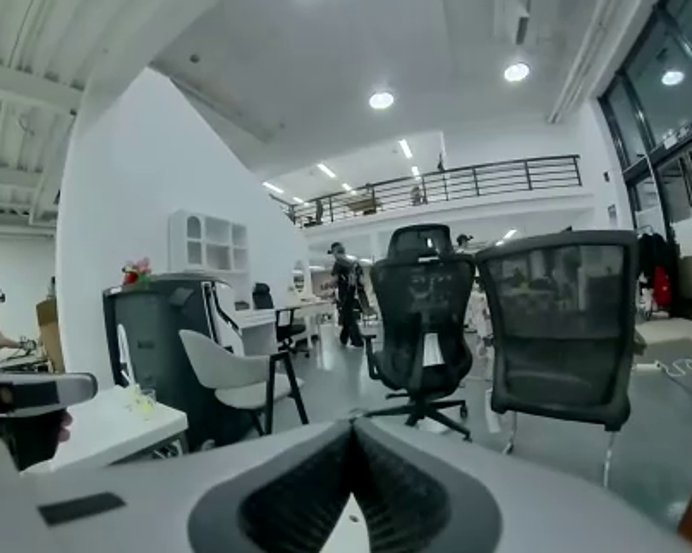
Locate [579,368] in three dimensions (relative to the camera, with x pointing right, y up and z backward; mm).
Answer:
(754, -289, -628)

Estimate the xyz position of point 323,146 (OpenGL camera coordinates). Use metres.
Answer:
(-0.623, 3.554, -6.721)

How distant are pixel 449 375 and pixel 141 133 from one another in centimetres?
346.6

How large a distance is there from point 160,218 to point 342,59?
4.806 meters

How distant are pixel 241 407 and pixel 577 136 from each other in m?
7.547

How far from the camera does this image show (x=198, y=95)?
5.157 metres

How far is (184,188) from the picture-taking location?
2.721 m

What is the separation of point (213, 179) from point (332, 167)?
476.3cm

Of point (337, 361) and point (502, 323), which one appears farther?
point (337, 361)

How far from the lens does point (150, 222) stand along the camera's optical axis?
7.495ft

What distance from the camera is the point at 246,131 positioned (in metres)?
6.677

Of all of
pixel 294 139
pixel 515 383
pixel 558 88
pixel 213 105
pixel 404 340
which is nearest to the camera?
pixel 515 383

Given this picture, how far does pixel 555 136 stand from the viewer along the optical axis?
467.0 cm

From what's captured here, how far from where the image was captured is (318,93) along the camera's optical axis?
17.897ft

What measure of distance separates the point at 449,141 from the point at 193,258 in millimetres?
6101

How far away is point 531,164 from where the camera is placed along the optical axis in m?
4.942

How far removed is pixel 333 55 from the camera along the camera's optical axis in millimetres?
4454

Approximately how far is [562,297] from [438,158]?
6835 mm

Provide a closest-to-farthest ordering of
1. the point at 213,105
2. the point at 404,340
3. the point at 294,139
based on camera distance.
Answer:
the point at 404,340 < the point at 213,105 < the point at 294,139

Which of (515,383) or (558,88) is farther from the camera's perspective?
(558,88)

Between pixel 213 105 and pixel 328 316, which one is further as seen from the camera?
pixel 213 105

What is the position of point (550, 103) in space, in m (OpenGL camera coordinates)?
(4.802, 4.215, -4.552)

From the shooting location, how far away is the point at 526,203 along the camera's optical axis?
4.874m
